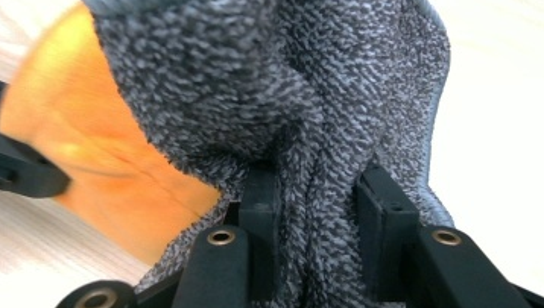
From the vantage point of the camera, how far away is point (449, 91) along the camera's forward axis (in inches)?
9.31

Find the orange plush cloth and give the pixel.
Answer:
[108,179]

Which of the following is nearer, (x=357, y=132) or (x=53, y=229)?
(x=357, y=132)

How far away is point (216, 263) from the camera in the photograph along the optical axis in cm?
6.1

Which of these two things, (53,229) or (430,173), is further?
(430,173)

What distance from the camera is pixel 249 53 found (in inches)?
2.78

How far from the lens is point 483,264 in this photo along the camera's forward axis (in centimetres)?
5.8

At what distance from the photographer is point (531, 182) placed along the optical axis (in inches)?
8.07

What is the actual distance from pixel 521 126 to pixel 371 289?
21.9 centimetres

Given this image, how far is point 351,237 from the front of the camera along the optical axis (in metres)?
0.083

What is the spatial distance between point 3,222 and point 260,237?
18.4 cm

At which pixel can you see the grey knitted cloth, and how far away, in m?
[298, 96], 0.082 m

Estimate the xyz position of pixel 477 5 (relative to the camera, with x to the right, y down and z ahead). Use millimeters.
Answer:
(179, -130, 282)

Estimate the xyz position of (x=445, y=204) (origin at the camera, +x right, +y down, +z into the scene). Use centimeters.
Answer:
(10.7, 3.1, 19.7)

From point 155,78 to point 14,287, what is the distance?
166mm

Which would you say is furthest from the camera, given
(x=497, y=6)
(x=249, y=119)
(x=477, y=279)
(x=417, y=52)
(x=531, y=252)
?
(x=497, y=6)

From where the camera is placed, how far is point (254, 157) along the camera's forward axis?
0.093m

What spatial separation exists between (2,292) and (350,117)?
0.193 m

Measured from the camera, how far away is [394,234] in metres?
0.071
